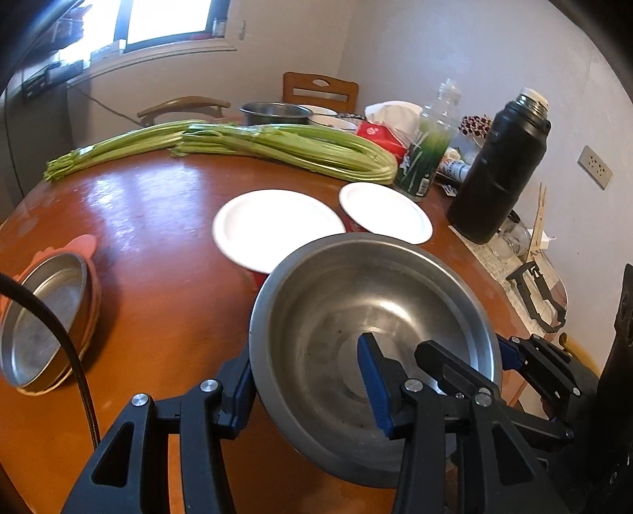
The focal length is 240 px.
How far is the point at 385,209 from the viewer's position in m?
0.29

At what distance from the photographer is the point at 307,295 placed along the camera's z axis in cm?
13.9

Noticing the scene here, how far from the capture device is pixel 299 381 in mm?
123

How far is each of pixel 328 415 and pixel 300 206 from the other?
0.605ft

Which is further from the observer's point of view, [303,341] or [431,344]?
[303,341]

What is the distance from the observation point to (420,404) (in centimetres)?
6.6

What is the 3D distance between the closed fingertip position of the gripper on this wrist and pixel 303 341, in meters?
0.009

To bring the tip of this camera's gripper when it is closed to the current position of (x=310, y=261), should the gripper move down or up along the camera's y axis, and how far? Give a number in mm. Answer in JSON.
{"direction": "up", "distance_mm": 42}

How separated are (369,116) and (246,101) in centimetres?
101.5

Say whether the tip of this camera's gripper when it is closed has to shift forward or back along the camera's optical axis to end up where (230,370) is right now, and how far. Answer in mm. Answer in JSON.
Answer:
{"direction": "back", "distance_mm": 43}

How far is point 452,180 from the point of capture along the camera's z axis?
0.49m

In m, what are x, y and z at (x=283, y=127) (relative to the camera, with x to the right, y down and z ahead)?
(-0.054, -0.261, 0.367)

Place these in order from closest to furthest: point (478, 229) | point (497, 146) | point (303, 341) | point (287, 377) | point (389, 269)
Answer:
point (287, 377), point (303, 341), point (389, 269), point (497, 146), point (478, 229)

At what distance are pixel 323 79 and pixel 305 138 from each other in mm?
977

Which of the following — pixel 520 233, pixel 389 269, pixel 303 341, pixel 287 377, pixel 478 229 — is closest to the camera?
pixel 287 377

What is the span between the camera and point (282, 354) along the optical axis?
0.12 m

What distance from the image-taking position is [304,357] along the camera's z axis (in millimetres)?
135

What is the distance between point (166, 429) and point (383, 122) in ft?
1.75

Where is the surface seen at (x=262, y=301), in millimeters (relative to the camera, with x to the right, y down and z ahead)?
(-24, 12, 111)

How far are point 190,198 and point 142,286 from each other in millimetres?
150

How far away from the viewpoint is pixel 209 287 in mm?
206

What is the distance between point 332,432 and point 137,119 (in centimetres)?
145.6

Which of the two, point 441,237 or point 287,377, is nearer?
point 287,377

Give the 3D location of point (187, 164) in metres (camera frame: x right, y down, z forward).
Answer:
(-0.218, -0.193, 0.345)

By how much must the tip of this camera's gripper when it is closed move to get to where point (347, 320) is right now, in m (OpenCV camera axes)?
(0.023, -0.005, 0.026)

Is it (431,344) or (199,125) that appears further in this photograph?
(199,125)

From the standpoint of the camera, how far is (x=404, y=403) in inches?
2.83
